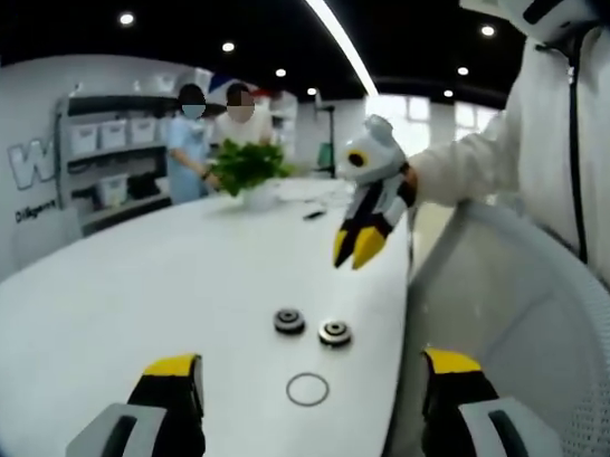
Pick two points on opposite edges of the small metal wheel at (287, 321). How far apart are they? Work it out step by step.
True span ≈ 4.0 cm
Opposite edges: (274, 321), (304, 321)
Span in the image = 304 − 274 = 30 px
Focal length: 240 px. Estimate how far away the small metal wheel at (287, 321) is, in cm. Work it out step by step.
Depth = focal length × true span ÷ span in the image = 240 × 4.0 ÷ 30 = 32.0 cm
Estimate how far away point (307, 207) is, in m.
1.01
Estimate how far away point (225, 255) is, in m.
0.55
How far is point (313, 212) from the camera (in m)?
0.87
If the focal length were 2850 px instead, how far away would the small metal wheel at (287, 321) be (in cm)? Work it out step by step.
Depth = focal length × true span ÷ span in the image = 2850 × 4.0 ÷ 30 = 380.0 cm
